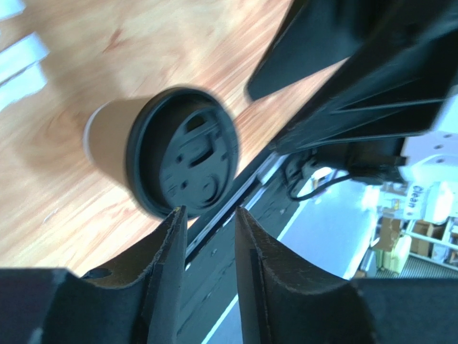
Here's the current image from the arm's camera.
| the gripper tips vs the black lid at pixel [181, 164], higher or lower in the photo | Lower. |
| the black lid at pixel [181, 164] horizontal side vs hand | Left. |
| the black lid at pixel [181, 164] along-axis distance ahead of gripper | 4.0 centimeters. |
